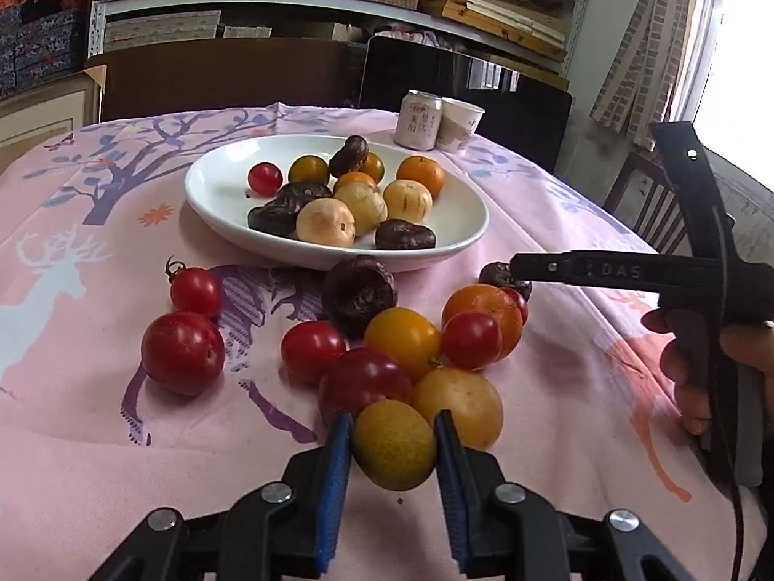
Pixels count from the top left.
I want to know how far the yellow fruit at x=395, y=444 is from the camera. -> Approximately 0.108 m.
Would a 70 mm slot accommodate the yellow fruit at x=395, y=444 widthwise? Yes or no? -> Yes.
